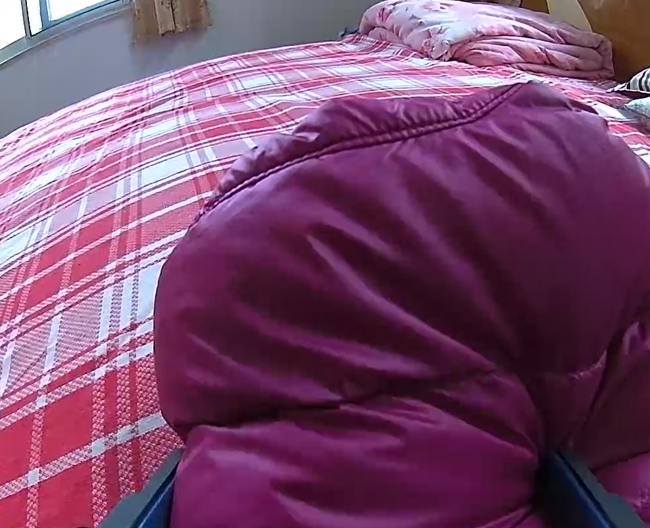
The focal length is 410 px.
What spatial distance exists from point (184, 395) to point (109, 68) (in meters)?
2.08

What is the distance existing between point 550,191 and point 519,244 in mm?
17

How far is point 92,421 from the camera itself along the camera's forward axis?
14.6 cm

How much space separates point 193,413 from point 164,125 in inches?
18.60

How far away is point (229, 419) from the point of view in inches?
3.34

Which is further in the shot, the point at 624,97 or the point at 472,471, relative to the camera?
the point at 624,97

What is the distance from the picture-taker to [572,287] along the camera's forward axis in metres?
0.08

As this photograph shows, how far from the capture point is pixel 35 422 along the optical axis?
0.15m

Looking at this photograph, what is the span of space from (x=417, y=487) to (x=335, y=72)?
69.4 cm

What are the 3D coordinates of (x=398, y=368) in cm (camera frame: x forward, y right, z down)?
(8.1, 1.5, 2.1)

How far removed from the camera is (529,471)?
0.261 feet

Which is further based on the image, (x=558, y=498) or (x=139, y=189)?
(x=139, y=189)

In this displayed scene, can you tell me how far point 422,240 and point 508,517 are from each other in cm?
6.7

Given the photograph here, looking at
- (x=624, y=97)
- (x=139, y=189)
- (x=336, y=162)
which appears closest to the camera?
(x=336, y=162)

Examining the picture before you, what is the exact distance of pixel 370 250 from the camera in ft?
0.28

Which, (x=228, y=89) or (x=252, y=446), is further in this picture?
(x=228, y=89)

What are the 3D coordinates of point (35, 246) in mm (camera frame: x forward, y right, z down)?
(276, -242, -26)

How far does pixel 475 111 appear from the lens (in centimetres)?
9.7

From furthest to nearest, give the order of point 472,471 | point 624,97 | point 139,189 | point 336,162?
1. point 624,97
2. point 139,189
3. point 336,162
4. point 472,471

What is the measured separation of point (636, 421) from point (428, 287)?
0.07 metres

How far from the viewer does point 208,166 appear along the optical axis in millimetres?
328

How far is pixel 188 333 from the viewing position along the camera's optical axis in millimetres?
93

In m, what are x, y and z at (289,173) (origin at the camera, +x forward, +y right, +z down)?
(0.096, -0.009, -0.022)
